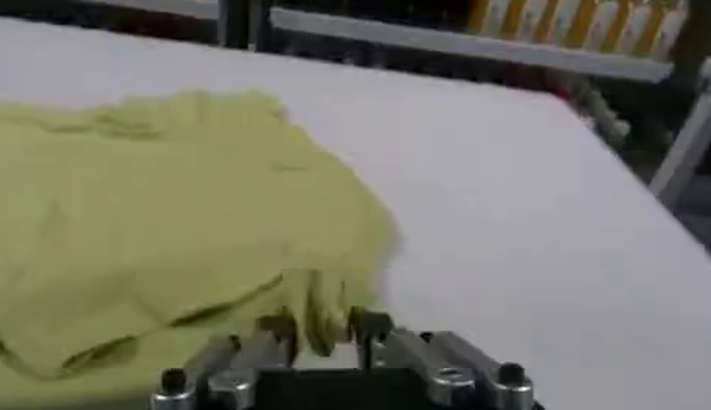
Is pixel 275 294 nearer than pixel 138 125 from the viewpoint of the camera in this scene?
Yes

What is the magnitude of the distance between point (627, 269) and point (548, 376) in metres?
0.149

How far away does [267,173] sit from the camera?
16.12 inches

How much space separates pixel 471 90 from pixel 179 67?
36.3 centimetres

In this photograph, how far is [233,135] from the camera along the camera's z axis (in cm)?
45.1

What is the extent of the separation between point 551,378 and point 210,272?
0.665 feet

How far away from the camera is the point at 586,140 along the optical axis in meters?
0.604

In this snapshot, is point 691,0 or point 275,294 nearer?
point 275,294

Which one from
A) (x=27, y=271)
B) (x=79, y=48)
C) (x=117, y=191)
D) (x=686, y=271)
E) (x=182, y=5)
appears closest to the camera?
(x=27, y=271)

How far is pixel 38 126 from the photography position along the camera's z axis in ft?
1.343

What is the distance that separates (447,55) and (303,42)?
0.401 meters

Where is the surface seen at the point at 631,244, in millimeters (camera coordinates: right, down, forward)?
(222, 32, 432)

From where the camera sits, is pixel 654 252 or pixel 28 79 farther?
pixel 28 79

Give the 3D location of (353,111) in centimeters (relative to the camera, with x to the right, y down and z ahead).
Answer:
(-0.4, -10.2, 56.3)

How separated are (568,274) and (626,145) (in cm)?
108.9

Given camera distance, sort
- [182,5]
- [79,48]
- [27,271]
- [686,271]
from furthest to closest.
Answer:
[182,5]
[79,48]
[686,271]
[27,271]

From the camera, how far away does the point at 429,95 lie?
63.4cm

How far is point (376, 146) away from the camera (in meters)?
0.500

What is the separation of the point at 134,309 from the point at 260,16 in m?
0.936

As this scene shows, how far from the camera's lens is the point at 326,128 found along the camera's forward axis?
20.26 inches

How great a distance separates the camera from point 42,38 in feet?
1.948

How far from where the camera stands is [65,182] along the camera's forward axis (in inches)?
13.99

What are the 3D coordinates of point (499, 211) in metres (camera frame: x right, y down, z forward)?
(0.118, 0.006, 0.439)
